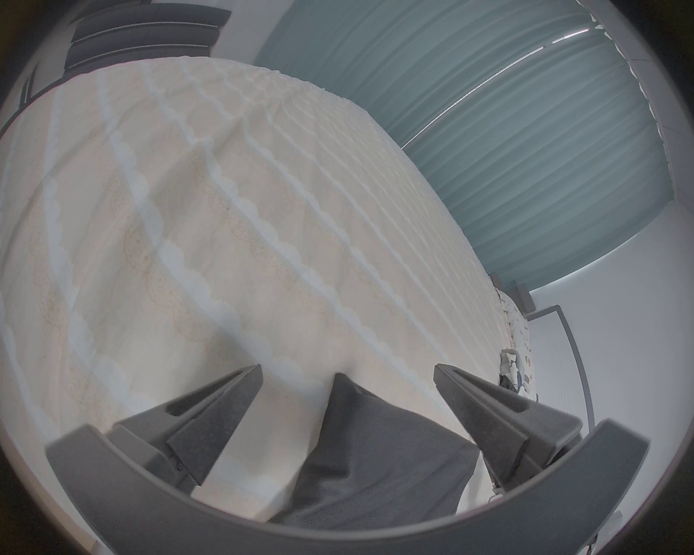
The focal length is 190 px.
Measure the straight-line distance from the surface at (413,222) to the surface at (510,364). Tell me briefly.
I get 25 inches.
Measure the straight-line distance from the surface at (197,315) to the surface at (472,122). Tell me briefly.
I get 63 inches.
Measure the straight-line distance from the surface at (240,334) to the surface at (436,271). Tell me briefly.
I get 15 inches.
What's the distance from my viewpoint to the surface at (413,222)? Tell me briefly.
Looks like 17 inches.
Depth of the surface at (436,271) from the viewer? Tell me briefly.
The surface at (436,271) sits about 15 inches away.
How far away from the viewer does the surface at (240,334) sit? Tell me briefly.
It's roughly 4 inches from the lens.
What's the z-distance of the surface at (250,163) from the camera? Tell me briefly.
It's 7 inches away.
